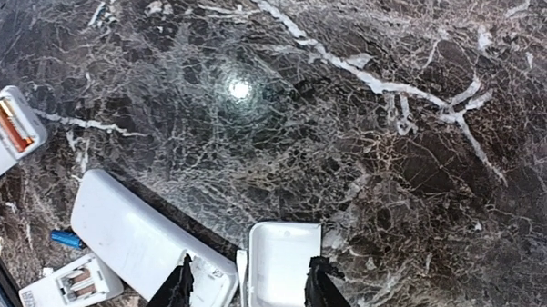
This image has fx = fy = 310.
Sideways bump of the loose blue battery @ [65, 240] with the gripper: leading edge is left or right, camera view? Answer: Left.
On a centred gripper, which side is a bumper pad against the loose blue battery @ [65, 240] least needed, right or left? Answer: Right.
